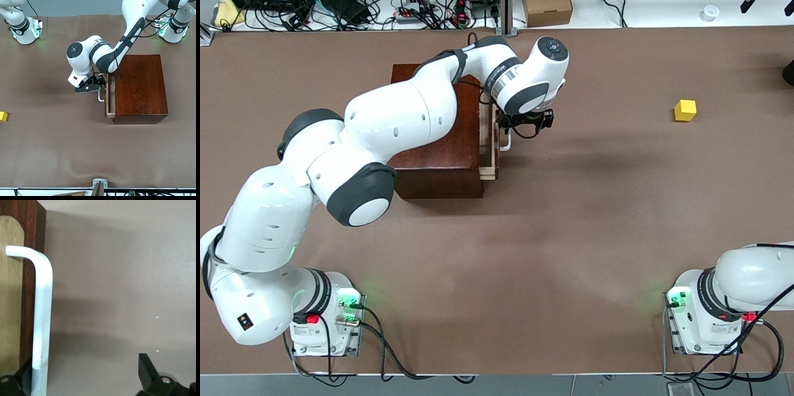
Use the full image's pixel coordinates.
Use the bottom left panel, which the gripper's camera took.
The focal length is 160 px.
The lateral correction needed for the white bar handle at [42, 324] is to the left.
